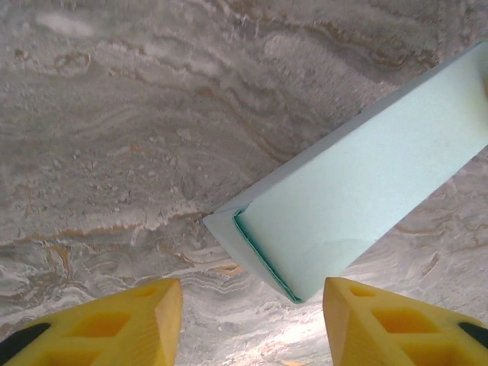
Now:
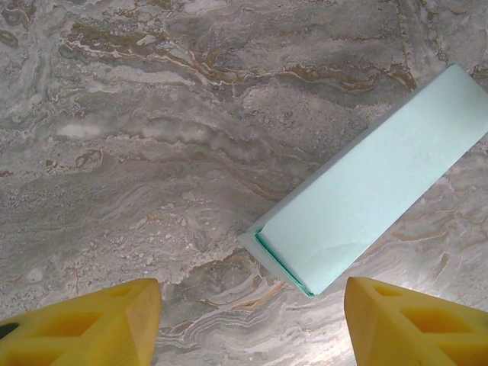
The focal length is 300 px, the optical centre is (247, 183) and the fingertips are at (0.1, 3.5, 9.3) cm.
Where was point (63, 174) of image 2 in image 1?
[35, 72]
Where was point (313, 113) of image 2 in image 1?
[335, 78]
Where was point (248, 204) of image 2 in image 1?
[249, 158]
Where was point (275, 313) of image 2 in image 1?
[256, 282]
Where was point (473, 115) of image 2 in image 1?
out of view
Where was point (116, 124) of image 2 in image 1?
[114, 30]
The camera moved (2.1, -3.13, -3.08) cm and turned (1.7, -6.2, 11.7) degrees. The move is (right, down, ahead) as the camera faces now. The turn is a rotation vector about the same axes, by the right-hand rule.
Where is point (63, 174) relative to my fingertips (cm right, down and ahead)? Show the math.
In image 1: (35, 72)
Lens distortion: small
With the camera's turn undone = (35, 72) rotated by (-1.7, 6.2, -11.7) degrees = (66, 128)
Parallax in y = 128 - 174 = -46 px
Pixels from centre = 128 - 183 = -55 px
Depth = (focal length * move down - pixels from centre * move ahead) / parallax = (300 * (-3.13) - (-55) * (-3.08)) / (-46) = (-939 - 169.4) / (-46) = -1108.4 / (-46) = 24.1 cm
Right of the camera: about -15.0 cm
Down from the camera: about -0.7 cm
Offset = (right, down, depth) - fingertips = (-15.0, -0.7, 24.1) - (0.1, 3.5, 9.3) = (-15.1, -4.2, 14.8) cm
Would the fingertips close on that exact spot? no
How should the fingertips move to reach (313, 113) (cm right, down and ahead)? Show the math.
In image 1: (335, 78)
Lens distortion: small
With the camera's turn undone = (335, 78) rotated by (-1.7, 6.2, -11.7) degrees = (347, 65)
Parallax in y = 65 - 113 = -48 px
Pixels from centre = 65 - 183 = -118 px
Depth = (focal length * move down - pixels from centre * move ahead) / parallax = (300 * (-3.13) - (-118) * (-3.08)) / (-48) = (-939 - 363.44) / (-48) = -1302.44 / (-48) = 27.1 cm
Right of the camera = (x - centre x) * depth / focal length = (313 - 247) * 27.1 / 300 = 6.0 cm
Down from the camera = (y - centre y) * depth / focal length = (113 - 183) * 27.1 / 300 = -6.3 cm
Offset = (right, down, depth) - fingertips = (6.0, -6.3, 27.1) - (0.1, 3.5, 9.3) = (5.9, -9.8, 17.8) cm
Would the fingertips close on that exact spot? no
